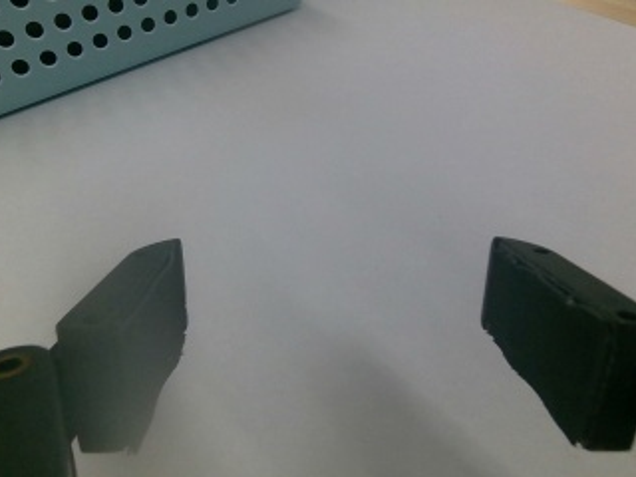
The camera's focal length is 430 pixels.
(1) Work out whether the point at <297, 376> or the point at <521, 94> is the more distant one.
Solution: That would be the point at <521, 94>.
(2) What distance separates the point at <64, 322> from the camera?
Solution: It's roughly 6.4 cm from the lens.
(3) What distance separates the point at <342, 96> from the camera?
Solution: Around 24.5 cm.
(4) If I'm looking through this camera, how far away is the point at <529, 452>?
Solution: It's 13.0 cm away.
